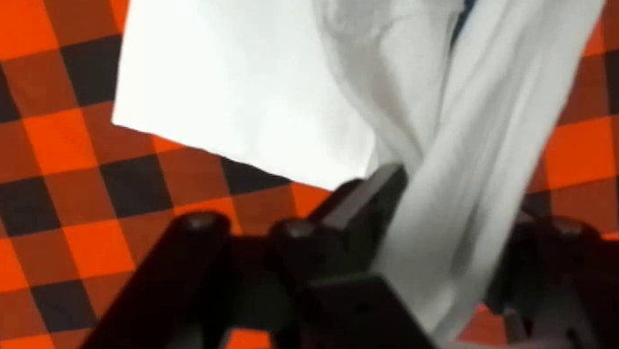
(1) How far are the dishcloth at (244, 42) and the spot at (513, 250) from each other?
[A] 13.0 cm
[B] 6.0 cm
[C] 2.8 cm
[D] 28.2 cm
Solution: [D] 28.2 cm
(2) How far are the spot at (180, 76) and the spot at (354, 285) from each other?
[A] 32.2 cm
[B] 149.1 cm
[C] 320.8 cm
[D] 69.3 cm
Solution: [A] 32.2 cm
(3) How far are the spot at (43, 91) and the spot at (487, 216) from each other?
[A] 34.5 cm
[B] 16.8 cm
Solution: [A] 34.5 cm
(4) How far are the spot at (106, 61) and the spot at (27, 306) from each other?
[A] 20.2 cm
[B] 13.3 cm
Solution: [A] 20.2 cm
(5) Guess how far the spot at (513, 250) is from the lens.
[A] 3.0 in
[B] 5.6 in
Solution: [B] 5.6 in
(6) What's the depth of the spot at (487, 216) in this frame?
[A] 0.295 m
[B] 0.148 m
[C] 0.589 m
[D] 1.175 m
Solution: [B] 0.148 m
